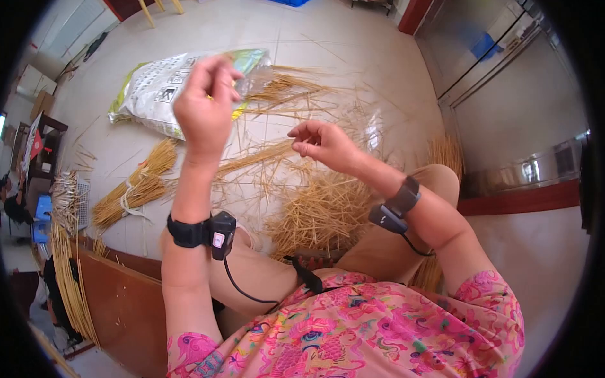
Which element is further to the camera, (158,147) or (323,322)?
(158,147)

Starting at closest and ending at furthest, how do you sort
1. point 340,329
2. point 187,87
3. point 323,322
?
point 187,87 → point 340,329 → point 323,322

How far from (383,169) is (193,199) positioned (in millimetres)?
275

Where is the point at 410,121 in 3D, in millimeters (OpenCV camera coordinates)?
(532, -325, 821)

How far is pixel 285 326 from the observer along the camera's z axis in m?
0.239

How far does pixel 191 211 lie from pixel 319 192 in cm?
53.1

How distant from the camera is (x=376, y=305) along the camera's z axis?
0.244 metres

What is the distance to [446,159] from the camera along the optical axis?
686mm

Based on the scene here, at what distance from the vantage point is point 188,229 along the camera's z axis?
224 millimetres

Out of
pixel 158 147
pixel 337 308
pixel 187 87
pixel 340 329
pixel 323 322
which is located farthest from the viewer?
pixel 158 147

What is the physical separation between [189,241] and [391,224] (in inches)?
12.13

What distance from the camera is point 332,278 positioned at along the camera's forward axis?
39.8cm

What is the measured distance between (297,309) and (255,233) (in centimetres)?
48.8

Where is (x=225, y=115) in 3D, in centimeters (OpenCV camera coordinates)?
(-8.3, -8.0, 19.2)

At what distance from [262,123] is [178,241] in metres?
0.667

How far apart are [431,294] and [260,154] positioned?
724 mm

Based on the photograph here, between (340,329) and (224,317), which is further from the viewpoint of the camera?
(224,317)

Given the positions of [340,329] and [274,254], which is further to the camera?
[274,254]

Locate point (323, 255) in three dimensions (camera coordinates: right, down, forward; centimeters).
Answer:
(6.3, 20.1, 56.9)

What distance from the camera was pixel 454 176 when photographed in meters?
0.309

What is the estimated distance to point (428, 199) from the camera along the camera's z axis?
27.0cm

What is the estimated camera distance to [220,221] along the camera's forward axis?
0.782 feet

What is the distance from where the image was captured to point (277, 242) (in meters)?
0.737
